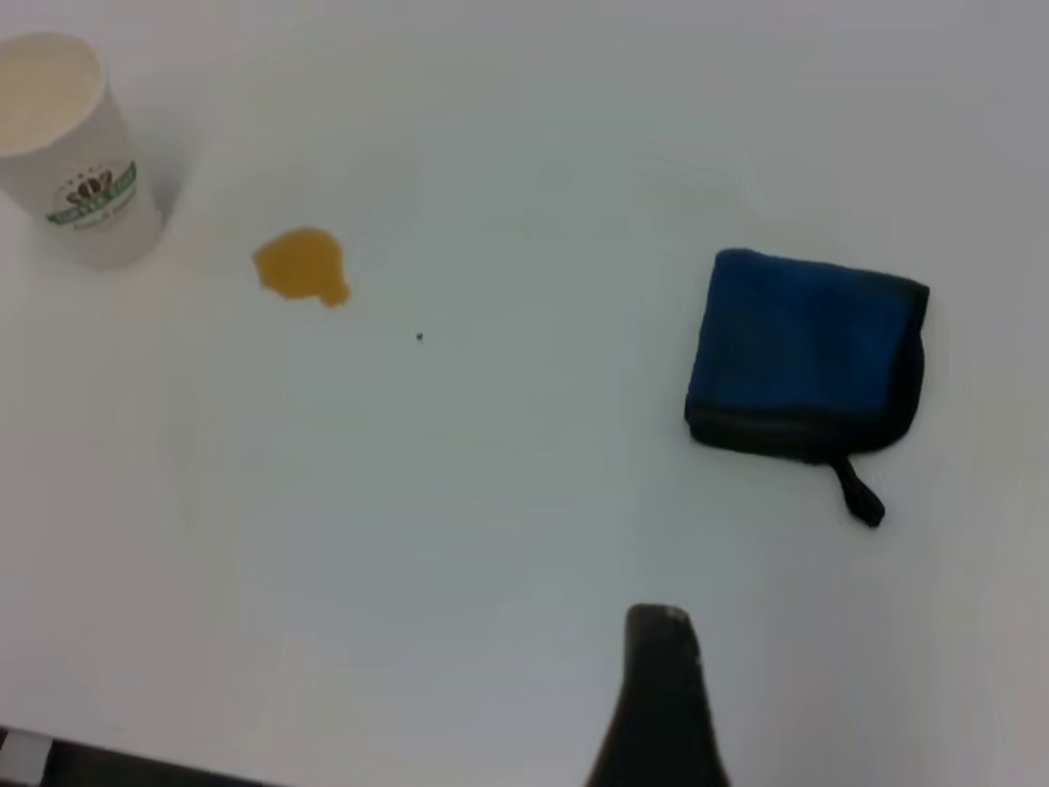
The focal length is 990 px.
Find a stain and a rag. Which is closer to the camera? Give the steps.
Stain: at (304, 266), depth ≈ 59.6 cm
Rag: at (803, 358), depth ≈ 52.0 cm
Comparison: 52.0 < 59.6
Answer: rag
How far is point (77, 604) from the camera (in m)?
0.51
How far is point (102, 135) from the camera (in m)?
0.52
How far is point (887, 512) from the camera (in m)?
0.50
